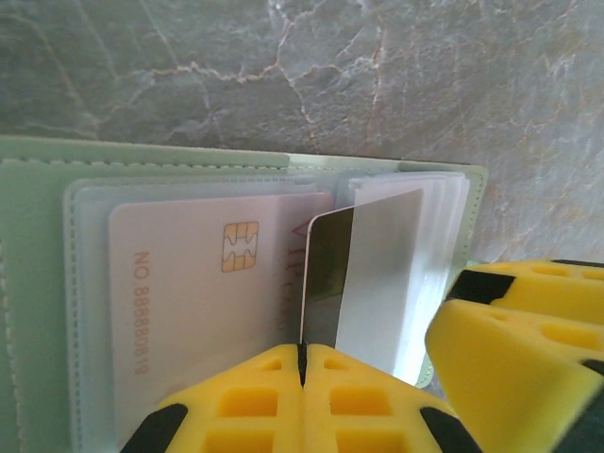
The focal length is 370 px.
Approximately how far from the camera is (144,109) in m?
0.07

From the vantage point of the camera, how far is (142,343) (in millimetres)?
77

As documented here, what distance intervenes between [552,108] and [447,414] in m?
0.18

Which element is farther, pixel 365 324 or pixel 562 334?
pixel 365 324

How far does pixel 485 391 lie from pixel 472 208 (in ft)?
0.32

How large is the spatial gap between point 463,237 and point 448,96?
2.58 inches

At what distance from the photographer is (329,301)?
10.3 centimetres

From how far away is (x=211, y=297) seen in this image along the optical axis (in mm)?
83

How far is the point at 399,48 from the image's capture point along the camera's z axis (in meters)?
0.10

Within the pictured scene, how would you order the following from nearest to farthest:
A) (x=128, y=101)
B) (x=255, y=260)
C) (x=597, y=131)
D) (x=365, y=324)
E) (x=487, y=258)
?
(x=128, y=101) < (x=255, y=260) < (x=365, y=324) < (x=487, y=258) < (x=597, y=131)

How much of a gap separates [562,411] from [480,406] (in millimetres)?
18

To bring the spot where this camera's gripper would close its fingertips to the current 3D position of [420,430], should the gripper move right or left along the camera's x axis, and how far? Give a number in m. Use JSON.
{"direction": "right", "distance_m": 0.018}

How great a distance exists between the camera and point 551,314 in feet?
0.36

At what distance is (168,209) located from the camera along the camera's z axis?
0.236 feet

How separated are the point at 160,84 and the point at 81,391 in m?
0.06

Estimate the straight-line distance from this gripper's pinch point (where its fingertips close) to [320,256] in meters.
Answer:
0.03

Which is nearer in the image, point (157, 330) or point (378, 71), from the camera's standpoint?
point (157, 330)

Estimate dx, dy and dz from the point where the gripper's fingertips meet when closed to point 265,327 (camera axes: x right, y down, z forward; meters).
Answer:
(-0.009, -0.009, 0.003)

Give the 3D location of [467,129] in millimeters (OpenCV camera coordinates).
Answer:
(64, -37, 138)

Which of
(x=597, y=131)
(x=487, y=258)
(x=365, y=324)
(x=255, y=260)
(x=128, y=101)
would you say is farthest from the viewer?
(x=597, y=131)

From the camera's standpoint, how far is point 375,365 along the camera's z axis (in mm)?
136

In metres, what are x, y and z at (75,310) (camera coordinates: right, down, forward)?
(-0.042, 0.016, 0.069)

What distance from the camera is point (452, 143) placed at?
135mm

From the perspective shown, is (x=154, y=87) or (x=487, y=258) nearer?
(x=154, y=87)

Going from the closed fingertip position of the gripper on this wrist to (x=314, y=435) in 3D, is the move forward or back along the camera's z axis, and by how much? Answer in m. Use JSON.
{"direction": "back", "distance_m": 0.038}

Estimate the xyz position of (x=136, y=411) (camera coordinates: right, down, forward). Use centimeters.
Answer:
(-3.5, 4.0, 8.1)

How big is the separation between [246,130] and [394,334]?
9.6 centimetres
